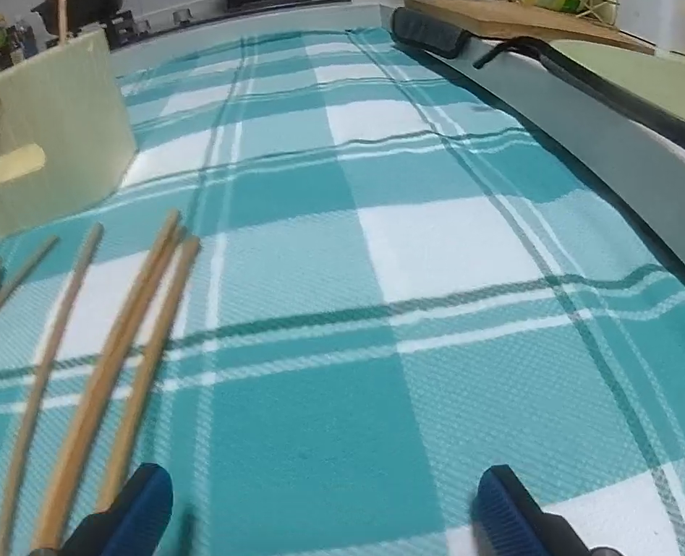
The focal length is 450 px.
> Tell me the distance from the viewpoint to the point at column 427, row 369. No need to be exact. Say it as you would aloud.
Six inches
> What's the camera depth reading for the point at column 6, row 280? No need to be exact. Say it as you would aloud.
Nine inches
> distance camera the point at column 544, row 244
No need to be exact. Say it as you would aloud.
Eight inches
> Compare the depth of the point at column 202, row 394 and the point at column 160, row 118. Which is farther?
The point at column 160, row 118
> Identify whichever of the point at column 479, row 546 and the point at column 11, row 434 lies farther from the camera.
The point at column 11, row 434
